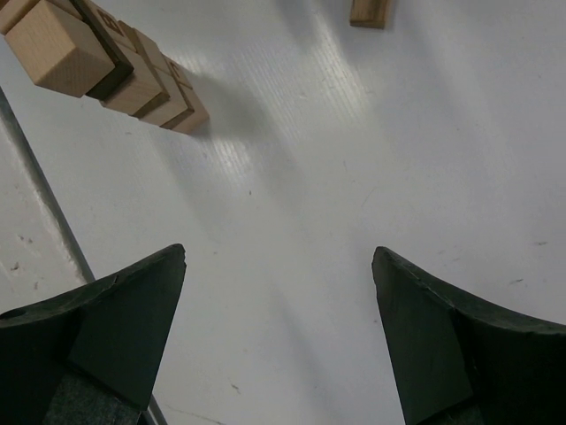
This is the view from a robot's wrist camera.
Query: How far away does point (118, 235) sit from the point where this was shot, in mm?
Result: 354 millimeters
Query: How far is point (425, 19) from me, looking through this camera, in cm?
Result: 28.4 centimeters
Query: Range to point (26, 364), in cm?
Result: 6.2 centimeters
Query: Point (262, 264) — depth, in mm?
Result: 329 millimeters
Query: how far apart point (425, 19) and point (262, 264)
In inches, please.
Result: 10.0 inches
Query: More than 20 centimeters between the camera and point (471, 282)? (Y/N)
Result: Y
